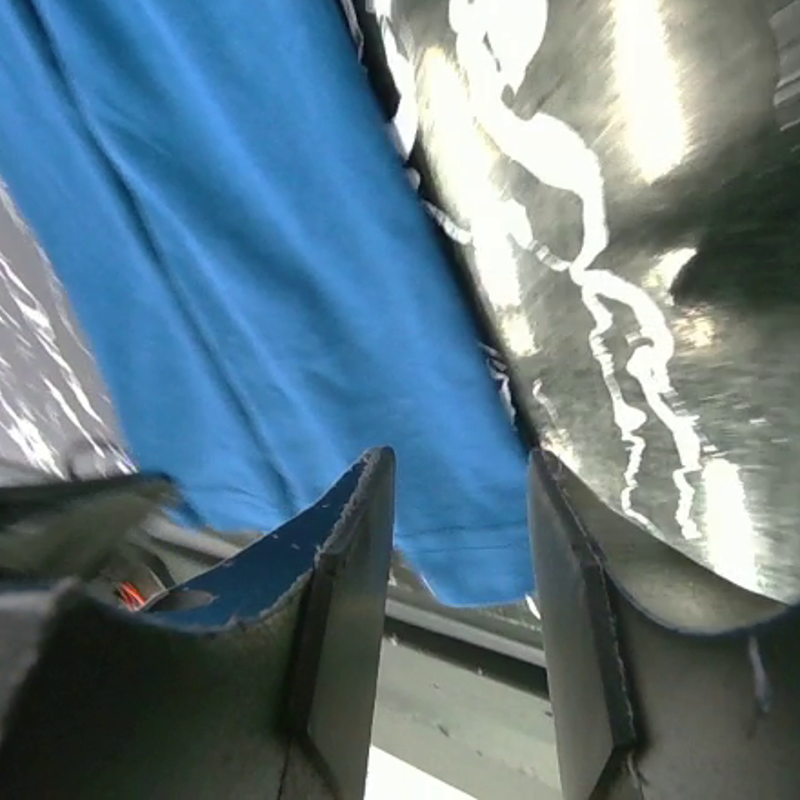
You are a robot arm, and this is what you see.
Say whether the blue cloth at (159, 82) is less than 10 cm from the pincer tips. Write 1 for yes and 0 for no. 0
